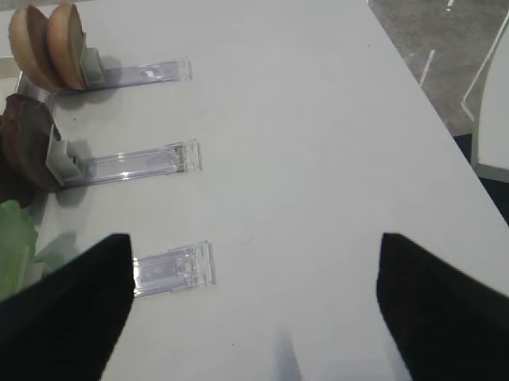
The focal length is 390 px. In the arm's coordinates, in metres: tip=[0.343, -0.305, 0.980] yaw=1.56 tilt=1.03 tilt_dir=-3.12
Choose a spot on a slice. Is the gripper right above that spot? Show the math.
Slice: at (29, 23)
Spot straight below the gripper: (267, 379)
Error right in the image ≈ -0.215 m
Error up in the image ≈ 0.284 m
Image right, in the arm's axes = (cos(yaw), sin(yaw)) = (cos(1.56), sin(1.56)) = (0.011, 1.000)
Image up, in the arm's axes = (-sin(yaw), cos(yaw)) = (-1.000, 0.011)
Move = error right * image right + error up * image up = -0.215 * (0.011, 1.000) + 0.284 * (-1.000, 0.011) = (-0.286, -0.212) m
Goal = tip + move = (0.343, -0.305) + (-0.286, -0.212) = (0.057, -0.517) m
Distance to move = sqrt((-0.286)^2 + (-0.212)^2) = 0.356 m
Lined up (within 0.02 m)? 0.356 >= 0.02, so no
